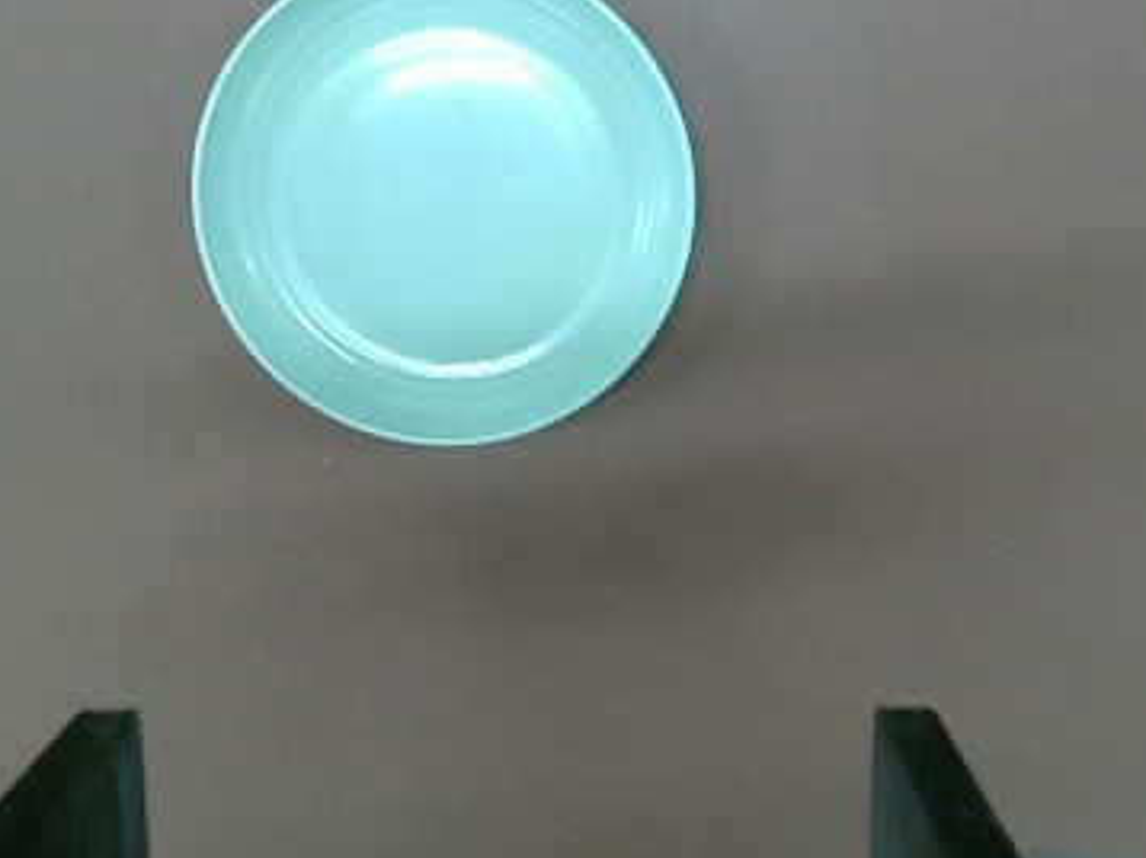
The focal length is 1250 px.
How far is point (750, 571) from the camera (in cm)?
52.8
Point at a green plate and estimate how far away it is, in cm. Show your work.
Location: (446, 158)
Endpoints: (193, 193), (693, 193)
Size in the image = 693 - 193 = 500 px
Real size ~ 19.6 cm
Depth = focal length * real size / size in the image = 1250 * 19.6 / 500 = 49.0 cm
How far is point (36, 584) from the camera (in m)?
0.537
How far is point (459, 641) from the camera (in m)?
0.535
